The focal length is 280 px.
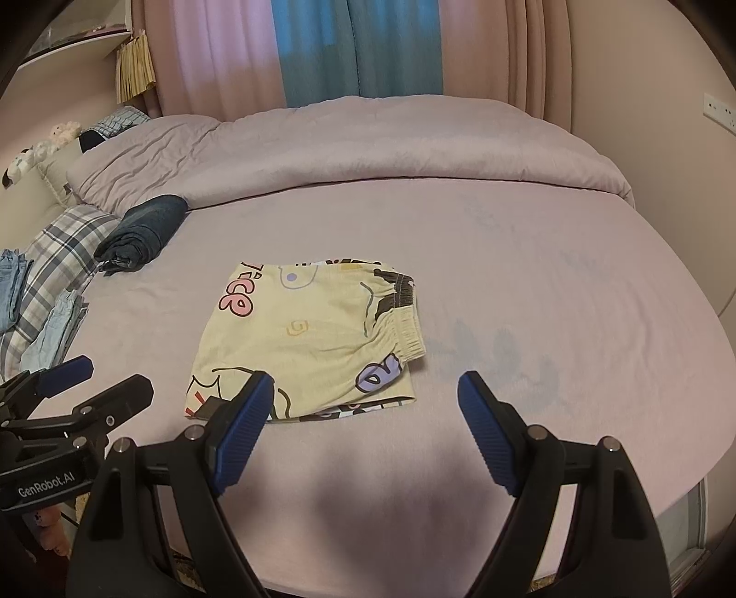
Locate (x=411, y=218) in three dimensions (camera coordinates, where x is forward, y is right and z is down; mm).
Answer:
(450, 72, -136)

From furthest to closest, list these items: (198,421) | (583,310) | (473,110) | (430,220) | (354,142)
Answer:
(473,110)
(354,142)
(430,220)
(583,310)
(198,421)

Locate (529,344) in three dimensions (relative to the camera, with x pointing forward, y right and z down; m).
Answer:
(0.259, 0.169, 0.046)

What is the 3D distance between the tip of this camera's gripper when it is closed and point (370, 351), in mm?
112

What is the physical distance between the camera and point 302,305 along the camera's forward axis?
31.2 cm

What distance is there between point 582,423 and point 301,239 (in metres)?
0.45

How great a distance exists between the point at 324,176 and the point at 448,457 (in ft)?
1.82

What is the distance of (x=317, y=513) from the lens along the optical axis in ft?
0.55

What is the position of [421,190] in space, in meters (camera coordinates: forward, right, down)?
(0.517, 0.104, -0.214)

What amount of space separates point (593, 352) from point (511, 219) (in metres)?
0.27

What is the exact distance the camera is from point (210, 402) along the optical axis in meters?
0.23

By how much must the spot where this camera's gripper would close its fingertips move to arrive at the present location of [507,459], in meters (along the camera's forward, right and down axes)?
(-0.061, 0.041, 0.012)

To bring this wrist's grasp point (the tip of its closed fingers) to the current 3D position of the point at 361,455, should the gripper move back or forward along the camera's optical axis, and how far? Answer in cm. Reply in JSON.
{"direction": "forward", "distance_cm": 7.2}

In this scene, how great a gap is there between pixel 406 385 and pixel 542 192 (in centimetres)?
52.0

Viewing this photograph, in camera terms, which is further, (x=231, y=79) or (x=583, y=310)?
(x=231, y=79)

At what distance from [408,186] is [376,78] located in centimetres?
82.2

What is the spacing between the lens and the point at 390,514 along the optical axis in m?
0.16

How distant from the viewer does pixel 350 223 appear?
0.46m

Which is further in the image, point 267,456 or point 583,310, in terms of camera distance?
point 583,310

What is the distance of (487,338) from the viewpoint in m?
0.27

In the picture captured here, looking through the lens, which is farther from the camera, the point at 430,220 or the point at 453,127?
the point at 453,127

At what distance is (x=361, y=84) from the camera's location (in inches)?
37.65

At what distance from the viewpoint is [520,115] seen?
0.77m

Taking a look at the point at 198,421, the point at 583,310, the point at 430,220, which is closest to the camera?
the point at 198,421

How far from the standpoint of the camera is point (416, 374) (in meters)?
0.25

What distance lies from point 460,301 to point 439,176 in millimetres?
356

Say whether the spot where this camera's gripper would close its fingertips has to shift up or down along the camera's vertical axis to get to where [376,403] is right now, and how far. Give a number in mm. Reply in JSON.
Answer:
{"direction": "down", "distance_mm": 52}
